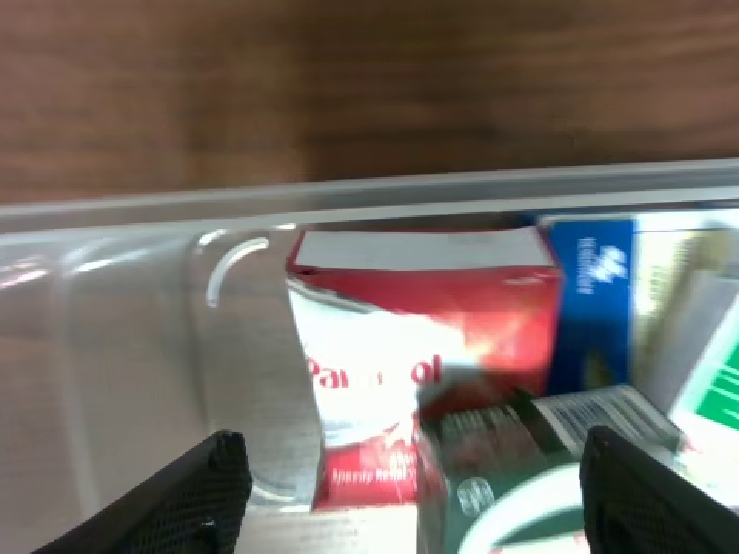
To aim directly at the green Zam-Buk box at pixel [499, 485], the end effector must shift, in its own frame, down.
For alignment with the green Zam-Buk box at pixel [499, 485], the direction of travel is right.
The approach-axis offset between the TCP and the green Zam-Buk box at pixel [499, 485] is 1.0 cm.
